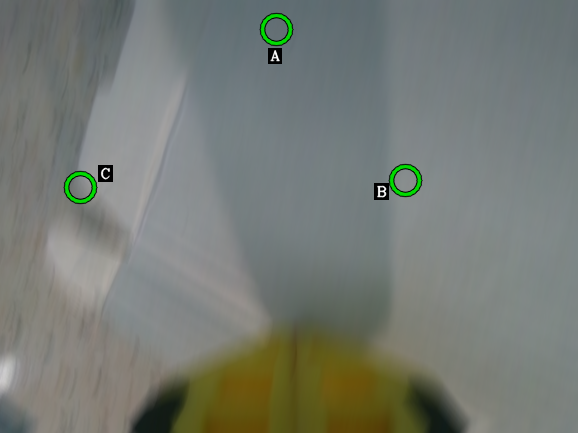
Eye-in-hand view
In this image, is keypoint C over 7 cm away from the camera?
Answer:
Yes.
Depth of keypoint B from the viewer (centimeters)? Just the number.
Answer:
8.4
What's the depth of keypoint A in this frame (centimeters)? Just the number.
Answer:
9.2
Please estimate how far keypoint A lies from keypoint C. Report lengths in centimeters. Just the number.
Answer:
8.1
